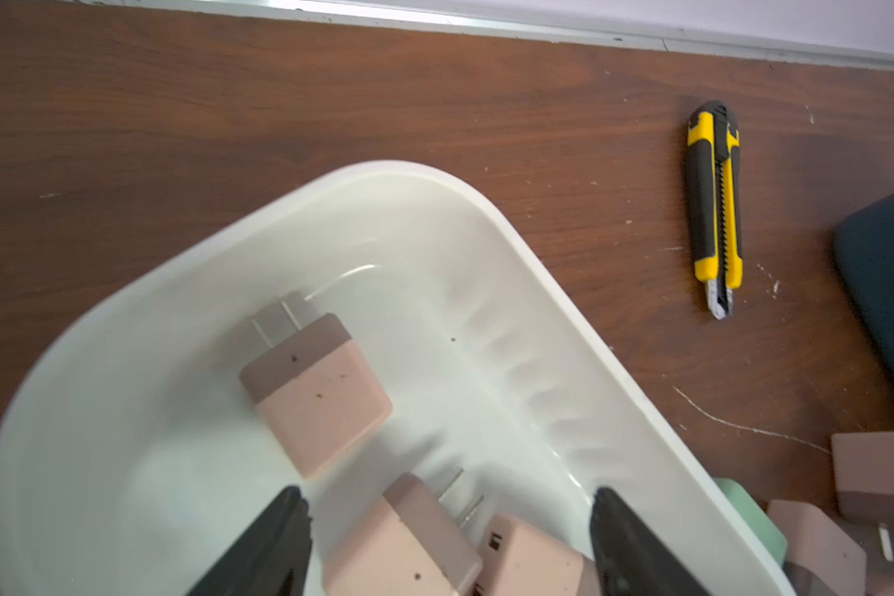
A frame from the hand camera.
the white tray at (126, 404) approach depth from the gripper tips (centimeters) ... 4
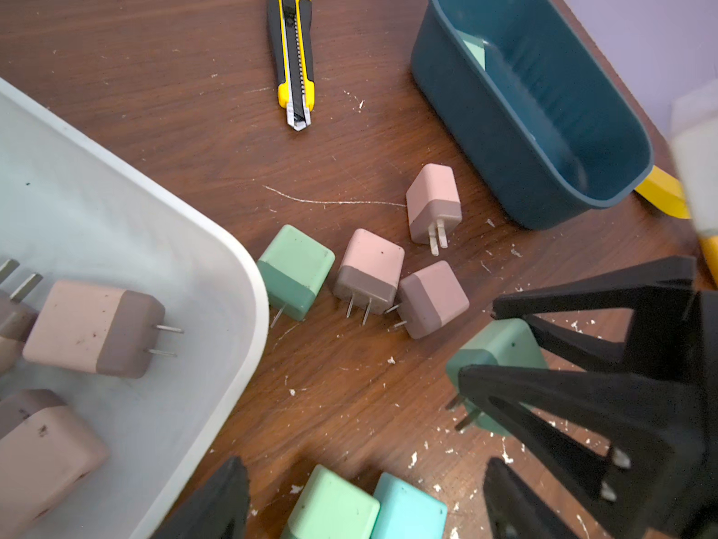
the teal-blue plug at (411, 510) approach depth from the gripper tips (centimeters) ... 4
